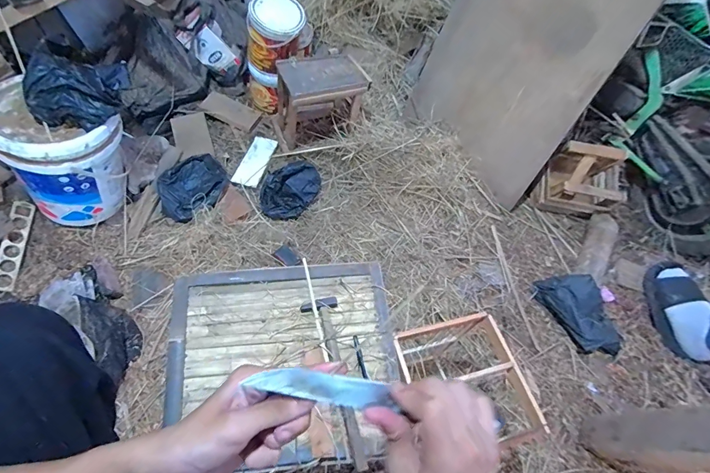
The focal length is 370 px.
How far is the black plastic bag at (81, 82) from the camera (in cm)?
88.6
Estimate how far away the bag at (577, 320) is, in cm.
105.7
